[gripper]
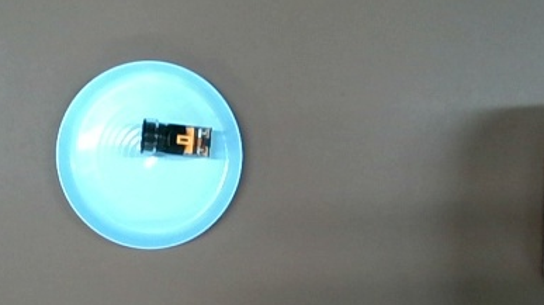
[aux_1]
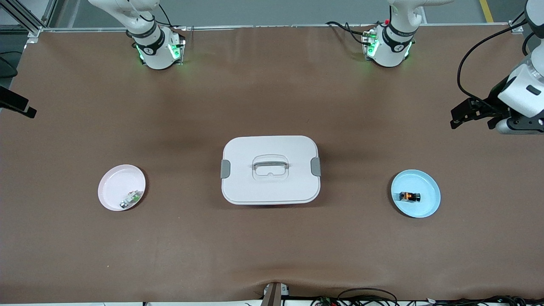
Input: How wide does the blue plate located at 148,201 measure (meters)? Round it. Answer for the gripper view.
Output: 0.19 meters.
